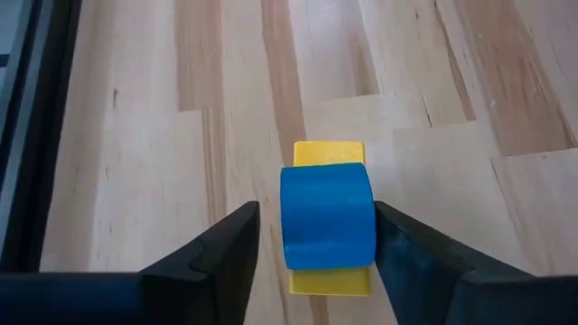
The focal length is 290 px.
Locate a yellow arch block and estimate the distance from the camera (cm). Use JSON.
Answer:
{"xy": [330, 151], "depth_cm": 11.1}

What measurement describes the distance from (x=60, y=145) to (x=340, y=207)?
0.15 m

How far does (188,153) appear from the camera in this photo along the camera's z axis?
0.15 metres

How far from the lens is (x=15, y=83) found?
152 mm

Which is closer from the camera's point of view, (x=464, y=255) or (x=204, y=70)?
(x=464, y=255)

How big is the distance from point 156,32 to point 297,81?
92 millimetres

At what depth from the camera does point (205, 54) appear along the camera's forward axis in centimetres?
16.6

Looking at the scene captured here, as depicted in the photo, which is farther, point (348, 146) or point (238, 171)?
point (238, 171)

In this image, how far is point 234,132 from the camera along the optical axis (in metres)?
0.15

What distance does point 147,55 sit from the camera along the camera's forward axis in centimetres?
16.9

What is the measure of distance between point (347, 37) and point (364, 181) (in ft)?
0.35

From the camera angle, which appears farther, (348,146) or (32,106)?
(32,106)

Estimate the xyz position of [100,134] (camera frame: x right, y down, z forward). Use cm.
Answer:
(-10.2, -1.6, 15.5)

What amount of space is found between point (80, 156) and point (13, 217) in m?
0.04

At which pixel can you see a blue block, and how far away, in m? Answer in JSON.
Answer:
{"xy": [327, 217], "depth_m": 0.086}

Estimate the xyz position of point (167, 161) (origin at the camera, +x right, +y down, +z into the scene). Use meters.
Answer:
(-0.063, -0.002, 0.148)

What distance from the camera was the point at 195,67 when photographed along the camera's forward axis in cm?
16.4

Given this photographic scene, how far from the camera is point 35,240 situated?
13.9 centimetres

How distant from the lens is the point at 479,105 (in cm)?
14.6
